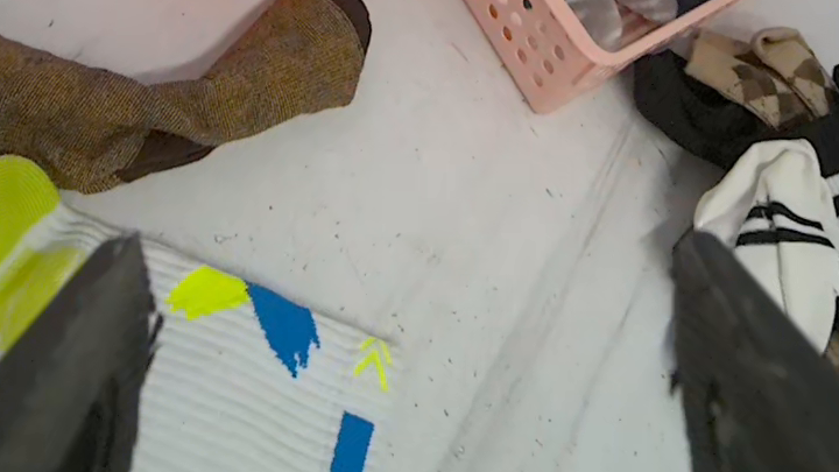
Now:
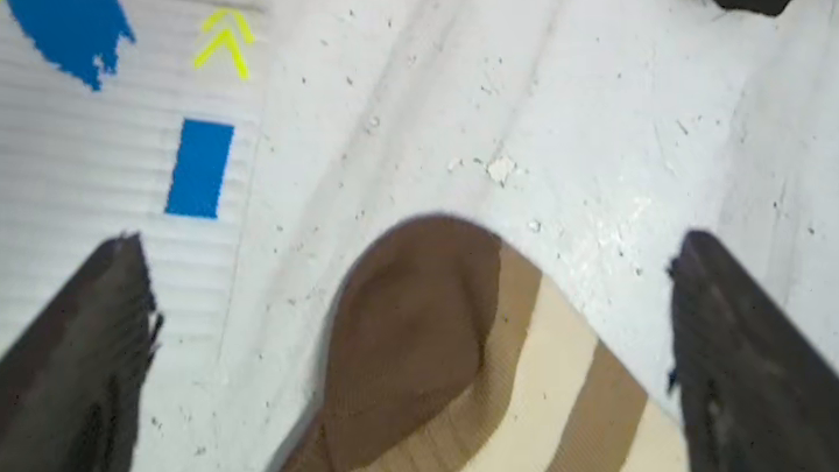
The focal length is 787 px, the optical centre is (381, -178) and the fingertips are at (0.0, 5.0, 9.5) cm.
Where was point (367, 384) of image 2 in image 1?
out of view
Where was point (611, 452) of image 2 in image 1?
out of view
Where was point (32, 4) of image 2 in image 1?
[265, 308]
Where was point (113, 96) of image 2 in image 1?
[303, 384]
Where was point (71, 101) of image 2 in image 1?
[279, 382]
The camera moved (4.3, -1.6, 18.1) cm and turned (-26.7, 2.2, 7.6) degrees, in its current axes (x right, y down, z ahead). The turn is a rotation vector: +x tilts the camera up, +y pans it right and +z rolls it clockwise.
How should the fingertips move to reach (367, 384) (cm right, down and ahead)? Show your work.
Same point in image 1: out of view, so can't triangulate
Depth by eye ≈ 20.7 cm
Right of the camera ≈ -0.4 cm
Down from the camera ≈ 13.9 cm
Offset = (right, down, depth) - fingertips = (-0.4, 13.9, 20.7) - (0.0, 5.0, 9.5) = (-0.4, 8.9, 11.2) cm
Would closing now pinch that exact spot? no
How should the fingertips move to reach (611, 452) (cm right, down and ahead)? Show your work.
Same point in image 1: out of view, so can't triangulate
Depth by eye ≈ 21.8 cm
Right of the camera ≈ 6.3 cm
Down from the camera ≈ 16.4 cm
Offset = (right, down, depth) - fingertips = (6.3, 16.4, 21.8) - (0.0, 5.0, 9.5) = (6.3, 11.4, 12.3) cm
Would closing now pinch that exact spot? no
